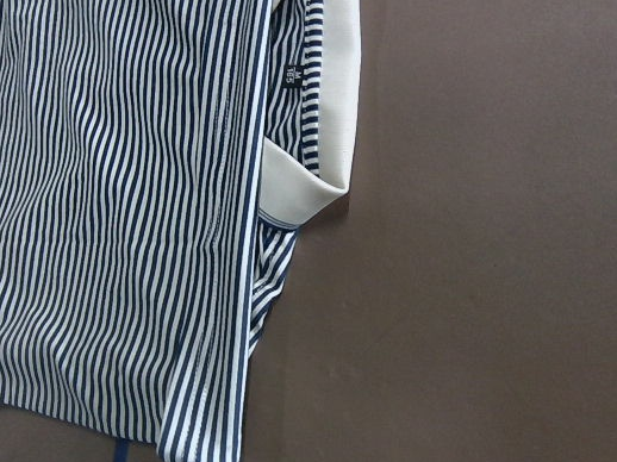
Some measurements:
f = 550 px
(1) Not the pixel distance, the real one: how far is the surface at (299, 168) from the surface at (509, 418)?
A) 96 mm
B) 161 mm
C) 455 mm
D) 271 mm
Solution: B
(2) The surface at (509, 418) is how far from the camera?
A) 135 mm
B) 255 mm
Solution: B
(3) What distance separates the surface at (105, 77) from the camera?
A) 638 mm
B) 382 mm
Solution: B
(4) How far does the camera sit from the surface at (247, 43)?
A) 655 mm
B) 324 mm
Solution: B
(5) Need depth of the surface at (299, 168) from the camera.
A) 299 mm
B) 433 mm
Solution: A
